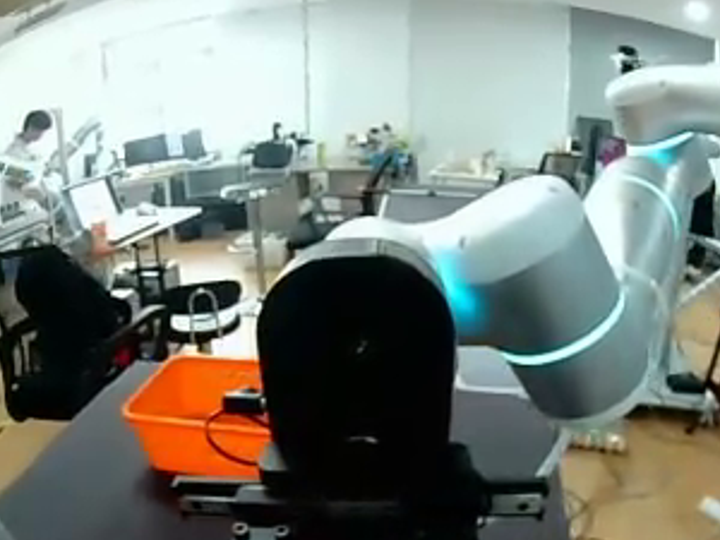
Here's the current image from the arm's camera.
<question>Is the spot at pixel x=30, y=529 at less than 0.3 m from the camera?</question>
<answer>No</answer>
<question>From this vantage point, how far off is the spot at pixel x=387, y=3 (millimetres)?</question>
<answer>The spot at pixel x=387, y=3 is at a depth of 4697 mm.</answer>
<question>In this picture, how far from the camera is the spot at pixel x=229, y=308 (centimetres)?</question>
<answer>Looking through the camera, the spot at pixel x=229, y=308 is about 190.4 cm away.</answer>
